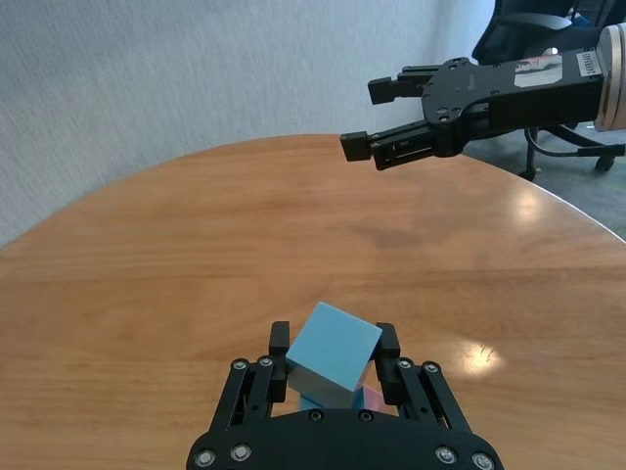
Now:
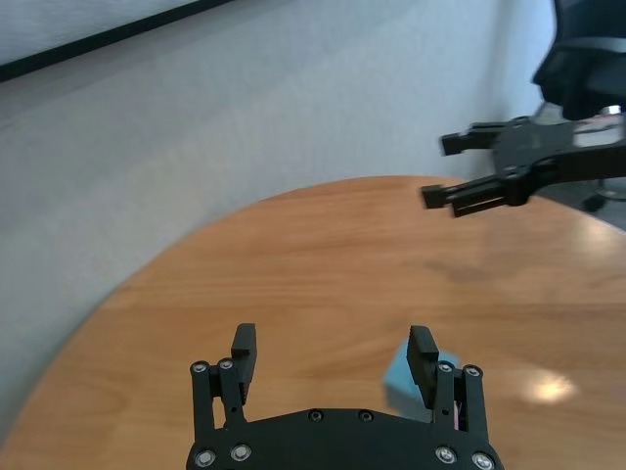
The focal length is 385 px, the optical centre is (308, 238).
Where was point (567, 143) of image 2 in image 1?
[505, 84]
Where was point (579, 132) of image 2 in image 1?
[518, 73]
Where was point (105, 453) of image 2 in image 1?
out of view
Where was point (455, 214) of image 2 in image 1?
[378, 166]
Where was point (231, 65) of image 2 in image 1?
out of view
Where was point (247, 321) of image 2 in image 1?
[144, 295]
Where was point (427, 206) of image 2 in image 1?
[348, 156]
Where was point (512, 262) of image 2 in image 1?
[444, 226]
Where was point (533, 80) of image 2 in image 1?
[473, 55]
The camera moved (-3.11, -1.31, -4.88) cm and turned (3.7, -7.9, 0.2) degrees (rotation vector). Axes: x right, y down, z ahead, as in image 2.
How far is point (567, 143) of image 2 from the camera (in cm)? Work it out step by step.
Same point in image 1: (505, 84)
Lens distortion: small
With the camera's turn undone = (505, 84) rotated by (-3.7, 7.9, -0.2) degrees = (571, 100)
Parallax in y = 100 - 143 = -43 px
Pixels from centre = 100 - 238 = -138 px
Depth = (focal length * move down - pixels from centre * move ahead) / parallax = (385 * (-1.31) - (-138) * (-4.88)) / (-43) = (-504.35 - 673.44) / (-43) = -1177.79 / (-43) = 27.4 cm
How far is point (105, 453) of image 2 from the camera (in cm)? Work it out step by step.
Same point in image 1: out of view, so can't triangulate
Depth by eye ≈ 29.8 cm
